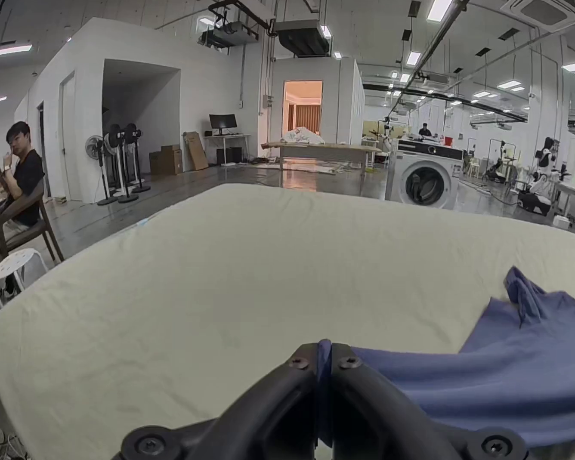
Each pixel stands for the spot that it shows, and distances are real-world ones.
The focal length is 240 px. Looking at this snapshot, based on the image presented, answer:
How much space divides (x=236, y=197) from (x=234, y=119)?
5529mm

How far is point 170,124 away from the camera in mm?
4747

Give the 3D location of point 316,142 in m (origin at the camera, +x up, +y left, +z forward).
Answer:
(0.786, -0.244, 2.091)

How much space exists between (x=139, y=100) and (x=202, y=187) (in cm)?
357.3

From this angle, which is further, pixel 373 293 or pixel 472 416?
pixel 373 293

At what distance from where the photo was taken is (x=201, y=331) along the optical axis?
0.322 meters

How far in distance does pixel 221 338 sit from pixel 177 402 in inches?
4.39

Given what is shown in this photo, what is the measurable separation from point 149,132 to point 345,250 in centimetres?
609.0

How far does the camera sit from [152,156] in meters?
4.966

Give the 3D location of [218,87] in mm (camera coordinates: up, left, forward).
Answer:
(3604, 1862, 5458)

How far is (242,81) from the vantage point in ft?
19.079

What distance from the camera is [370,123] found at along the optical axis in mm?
6878

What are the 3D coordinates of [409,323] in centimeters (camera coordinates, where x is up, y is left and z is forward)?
(-14.6, -18.6, 32.6)

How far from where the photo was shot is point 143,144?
516.8cm

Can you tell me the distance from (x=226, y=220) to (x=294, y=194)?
384 millimetres

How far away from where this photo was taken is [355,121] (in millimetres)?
6463

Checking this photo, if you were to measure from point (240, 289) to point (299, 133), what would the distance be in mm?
2015

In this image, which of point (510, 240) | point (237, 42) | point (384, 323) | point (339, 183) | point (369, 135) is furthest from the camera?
point (369, 135)

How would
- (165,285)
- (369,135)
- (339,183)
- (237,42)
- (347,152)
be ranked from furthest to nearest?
(369,135), (237,42), (339,183), (347,152), (165,285)

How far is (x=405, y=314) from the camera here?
1.139 ft

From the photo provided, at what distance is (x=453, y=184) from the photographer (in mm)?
1702

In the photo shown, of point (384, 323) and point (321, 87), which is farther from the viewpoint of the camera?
point (321, 87)

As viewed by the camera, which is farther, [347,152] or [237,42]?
[237,42]
